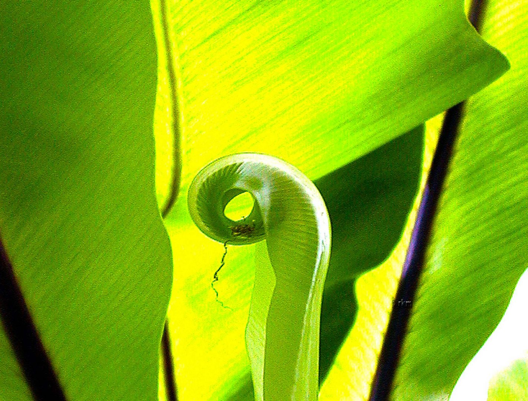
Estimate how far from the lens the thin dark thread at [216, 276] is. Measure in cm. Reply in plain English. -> The distance from the camera to the thin dark thread at [216, 276] is 36.5cm.
